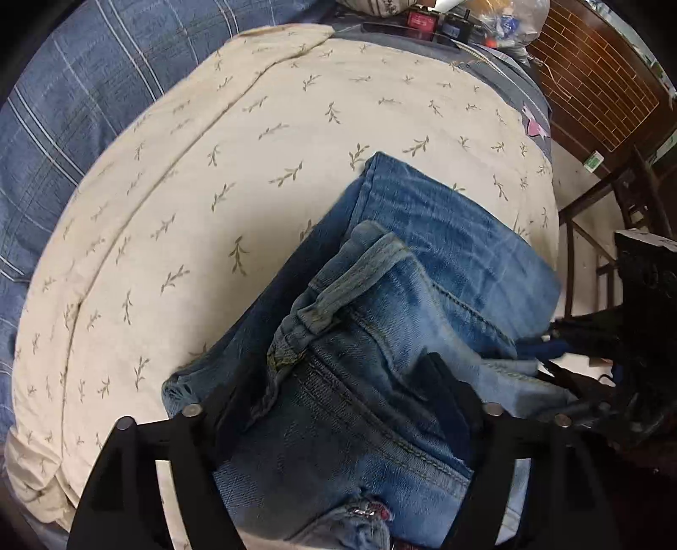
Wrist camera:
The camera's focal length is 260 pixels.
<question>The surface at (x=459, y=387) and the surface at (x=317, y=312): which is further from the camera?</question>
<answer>Of the surface at (x=459, y=387) and the surface at (x=317, y=312), the one with the larger depth is the surface at (x=317, y=312).</answer>
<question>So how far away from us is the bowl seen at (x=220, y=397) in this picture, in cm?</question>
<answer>I can't spot any bowl.</answer>
